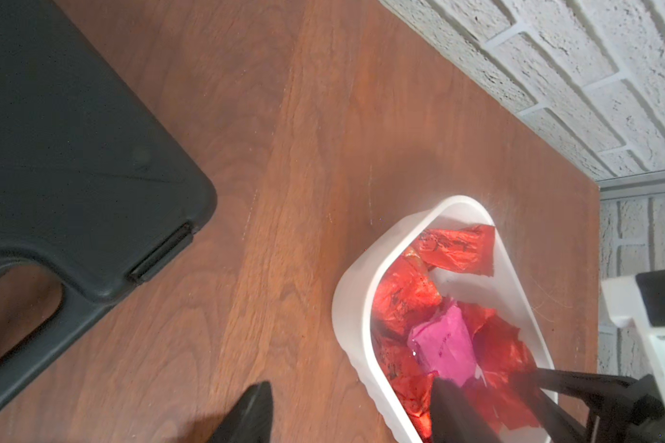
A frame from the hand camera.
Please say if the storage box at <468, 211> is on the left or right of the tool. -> right
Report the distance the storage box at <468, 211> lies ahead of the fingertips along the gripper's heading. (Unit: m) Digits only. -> 0.189
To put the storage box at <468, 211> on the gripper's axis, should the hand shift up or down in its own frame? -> down
